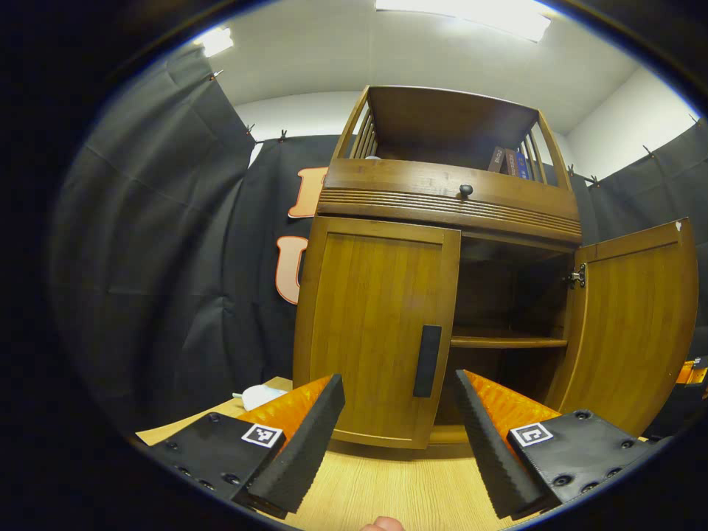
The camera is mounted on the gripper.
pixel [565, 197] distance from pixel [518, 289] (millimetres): 395
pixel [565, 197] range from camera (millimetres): 341
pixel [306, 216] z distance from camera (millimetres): 1012
